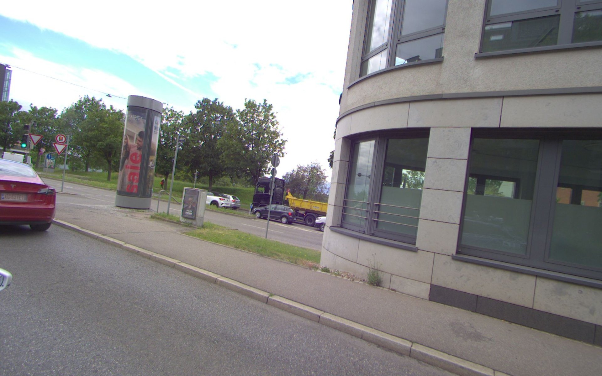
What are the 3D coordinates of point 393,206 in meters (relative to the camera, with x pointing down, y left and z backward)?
(0.19, -1.70, -5.75)

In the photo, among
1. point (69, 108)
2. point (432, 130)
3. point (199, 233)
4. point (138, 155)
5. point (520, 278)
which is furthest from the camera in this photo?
point (69, 108)

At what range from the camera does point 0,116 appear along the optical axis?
4730cm

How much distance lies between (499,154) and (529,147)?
99cm

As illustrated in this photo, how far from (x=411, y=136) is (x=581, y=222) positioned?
8.96ft

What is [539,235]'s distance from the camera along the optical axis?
4547mm

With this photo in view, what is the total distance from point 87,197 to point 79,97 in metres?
45.6

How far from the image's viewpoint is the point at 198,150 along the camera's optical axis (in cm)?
3955

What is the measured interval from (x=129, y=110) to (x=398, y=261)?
1328cm

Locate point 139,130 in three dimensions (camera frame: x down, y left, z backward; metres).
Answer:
(-2.80, 7.16, -13.58)

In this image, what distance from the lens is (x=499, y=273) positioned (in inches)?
180

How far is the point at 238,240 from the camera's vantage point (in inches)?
342

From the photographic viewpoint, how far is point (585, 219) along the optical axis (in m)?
4.34

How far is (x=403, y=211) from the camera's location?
5.67 m

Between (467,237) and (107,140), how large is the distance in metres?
46.4

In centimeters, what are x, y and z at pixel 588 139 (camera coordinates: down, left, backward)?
(-76, -398, -430)

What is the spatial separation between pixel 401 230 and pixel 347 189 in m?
1.65

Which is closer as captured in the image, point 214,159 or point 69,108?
point 214,159

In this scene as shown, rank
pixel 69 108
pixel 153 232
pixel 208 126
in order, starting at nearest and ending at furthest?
pixel 153 232, pixel 208 126, pixel 69 108

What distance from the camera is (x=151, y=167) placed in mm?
14065

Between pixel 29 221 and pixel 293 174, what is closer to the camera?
pixel 29 221

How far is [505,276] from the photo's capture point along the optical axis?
15.0ft
